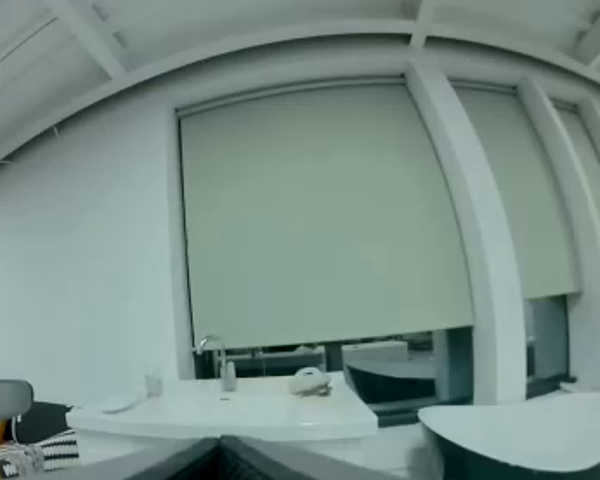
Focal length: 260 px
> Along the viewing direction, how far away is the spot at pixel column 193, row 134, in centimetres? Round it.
I'd say 157 centimetres.
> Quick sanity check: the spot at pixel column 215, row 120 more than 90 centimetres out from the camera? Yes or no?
Yes
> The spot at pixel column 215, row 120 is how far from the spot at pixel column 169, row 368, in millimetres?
~1493 millimetres
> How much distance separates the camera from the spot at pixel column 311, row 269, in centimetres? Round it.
That's 133 centimetres.
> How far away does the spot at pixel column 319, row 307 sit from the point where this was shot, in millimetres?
Close to 1280 millimetres.
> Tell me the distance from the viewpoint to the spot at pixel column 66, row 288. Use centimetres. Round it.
It's about 109 centimetres away.
